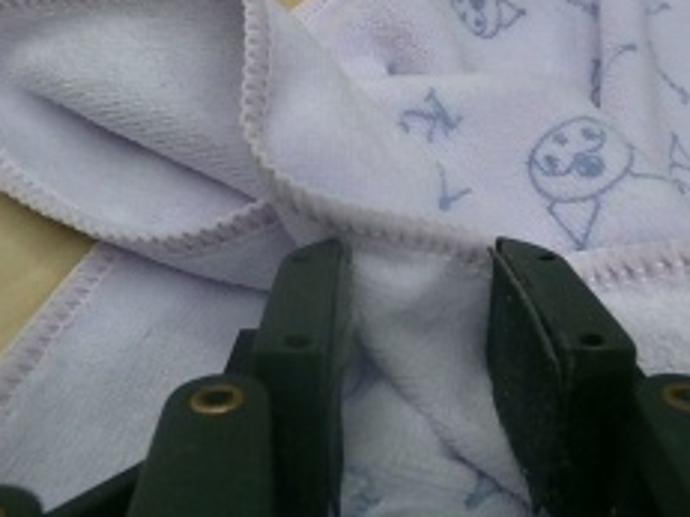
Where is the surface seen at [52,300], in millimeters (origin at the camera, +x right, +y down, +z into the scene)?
(-46, 7, 102)

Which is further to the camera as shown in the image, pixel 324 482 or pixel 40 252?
pixel 40 252

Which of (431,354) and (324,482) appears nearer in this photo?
(324,482)

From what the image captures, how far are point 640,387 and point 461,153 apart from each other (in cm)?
7.8

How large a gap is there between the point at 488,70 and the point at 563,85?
2.3 cm

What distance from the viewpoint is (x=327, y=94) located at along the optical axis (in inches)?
4.34

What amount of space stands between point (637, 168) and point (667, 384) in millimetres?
78

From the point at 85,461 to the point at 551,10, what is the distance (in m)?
0.168

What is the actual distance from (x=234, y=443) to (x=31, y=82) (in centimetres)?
8.3

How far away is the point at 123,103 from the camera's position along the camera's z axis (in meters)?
0.108

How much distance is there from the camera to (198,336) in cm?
10.5

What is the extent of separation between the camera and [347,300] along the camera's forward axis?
9.5cm

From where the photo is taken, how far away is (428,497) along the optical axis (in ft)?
0.307

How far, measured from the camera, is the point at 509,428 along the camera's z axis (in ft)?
0.302

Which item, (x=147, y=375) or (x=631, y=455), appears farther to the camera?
(x=147, y=375)

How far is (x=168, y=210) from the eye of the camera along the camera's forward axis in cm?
11.3

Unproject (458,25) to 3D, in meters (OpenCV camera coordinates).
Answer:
(0.031, -0.063, 0.174)

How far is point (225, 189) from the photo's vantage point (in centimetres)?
11.8

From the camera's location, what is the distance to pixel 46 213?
10.7 cm

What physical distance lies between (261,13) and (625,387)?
7.5cm

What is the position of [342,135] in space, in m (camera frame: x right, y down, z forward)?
(0.000, -0.020, 0.107)
